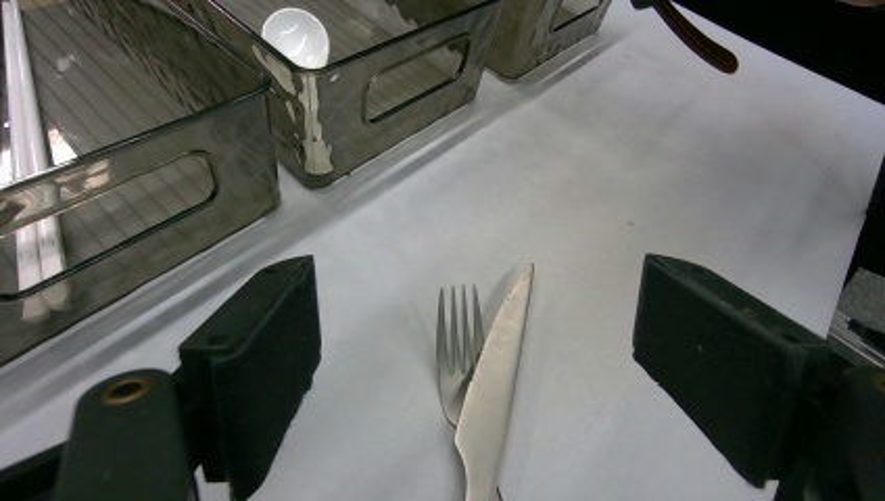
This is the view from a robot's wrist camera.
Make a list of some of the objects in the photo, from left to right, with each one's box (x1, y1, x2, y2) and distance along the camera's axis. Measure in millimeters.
1. transparent gray plastic bin: [0, 0, 280, 365], 161 mm
2. white chopstick: [4, 0, 71, 319], 194 mm
3. transparent gray plastic bin: [165, 0, 499, 188], 244 mm
4. silver metal fork: [436, 286, 484, 428], 217 mm
5. silver metal knife: [455, 265, 534, 501], 192 mm
6. transparent gray plastic bin: [486, 0, 612, 79], 316 mm

